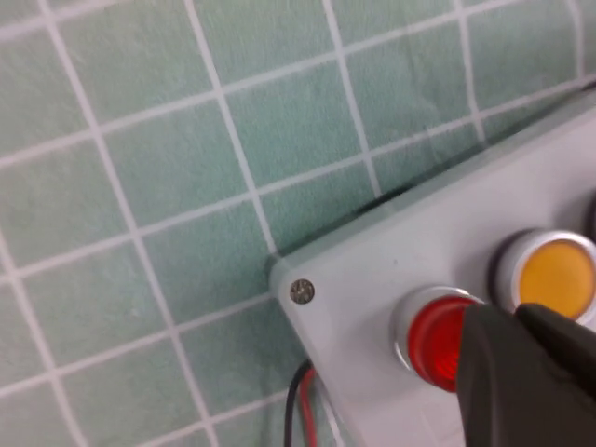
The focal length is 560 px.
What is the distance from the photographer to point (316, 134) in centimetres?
22.0

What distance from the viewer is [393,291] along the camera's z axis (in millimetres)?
163

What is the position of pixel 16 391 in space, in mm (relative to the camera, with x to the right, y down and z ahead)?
(-105, 61, 216)

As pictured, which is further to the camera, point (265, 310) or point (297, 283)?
point (265, 310)

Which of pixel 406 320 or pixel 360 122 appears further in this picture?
pixel 360 122

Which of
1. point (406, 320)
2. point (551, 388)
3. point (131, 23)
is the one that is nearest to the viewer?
point (551, 388)

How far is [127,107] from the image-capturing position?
0.692ft

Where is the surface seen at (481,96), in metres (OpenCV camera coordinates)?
(0.076, -0.053, 0.226)

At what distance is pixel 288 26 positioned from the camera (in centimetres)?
21.4

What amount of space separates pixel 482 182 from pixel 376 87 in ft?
0.247

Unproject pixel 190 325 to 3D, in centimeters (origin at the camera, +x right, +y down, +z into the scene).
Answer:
(-4.0, 3.7, 22.1)

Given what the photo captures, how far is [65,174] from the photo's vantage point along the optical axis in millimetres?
211

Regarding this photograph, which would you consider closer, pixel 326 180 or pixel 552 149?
pixel 552 149

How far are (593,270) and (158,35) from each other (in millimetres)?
164

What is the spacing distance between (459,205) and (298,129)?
0.262ft

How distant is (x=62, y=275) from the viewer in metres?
0.215

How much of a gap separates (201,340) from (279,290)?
7.4cm

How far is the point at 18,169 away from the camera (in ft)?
0.686

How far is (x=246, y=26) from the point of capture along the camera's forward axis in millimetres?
212

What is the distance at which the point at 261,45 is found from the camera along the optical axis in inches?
8.40

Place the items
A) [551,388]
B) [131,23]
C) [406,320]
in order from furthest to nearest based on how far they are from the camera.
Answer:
[131,23]
[406,320]
[551,388]

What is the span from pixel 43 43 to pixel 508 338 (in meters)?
0.187

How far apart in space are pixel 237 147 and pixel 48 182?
71 mm
